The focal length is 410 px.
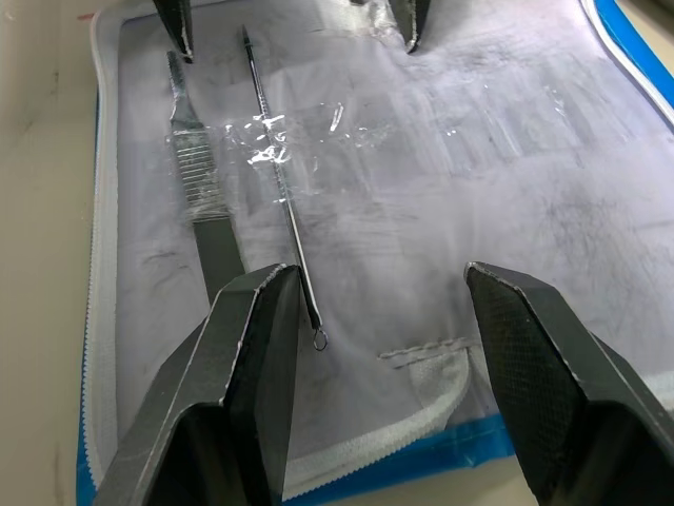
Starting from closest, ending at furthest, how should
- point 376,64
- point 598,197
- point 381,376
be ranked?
point 381,376
point 598,197
point 376,64

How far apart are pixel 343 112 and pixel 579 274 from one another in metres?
0.083

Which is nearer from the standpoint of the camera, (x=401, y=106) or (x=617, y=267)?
(x=617, y=267)

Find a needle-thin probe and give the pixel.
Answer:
[285,200]

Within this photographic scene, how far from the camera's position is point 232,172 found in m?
0.121

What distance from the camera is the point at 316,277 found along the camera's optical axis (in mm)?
106

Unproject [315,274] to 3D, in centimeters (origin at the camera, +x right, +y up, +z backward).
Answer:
(-0.6, -0.6, -10.6)

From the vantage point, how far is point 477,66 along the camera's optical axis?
0.138 meters

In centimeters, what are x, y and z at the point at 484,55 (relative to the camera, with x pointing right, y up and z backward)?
(5.1, 6.7, -14.0)

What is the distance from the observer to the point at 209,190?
0.392 feet

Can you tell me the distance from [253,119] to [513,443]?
11.0cm

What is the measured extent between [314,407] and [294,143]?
0.074m

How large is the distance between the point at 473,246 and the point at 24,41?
179mm

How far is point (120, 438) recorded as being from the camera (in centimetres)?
9.2

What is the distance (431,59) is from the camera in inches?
5.52

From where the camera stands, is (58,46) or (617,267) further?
(58,46)

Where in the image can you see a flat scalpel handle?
[201, 200]

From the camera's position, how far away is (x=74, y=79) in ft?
0.484

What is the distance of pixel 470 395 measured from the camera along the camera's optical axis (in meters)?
0.093
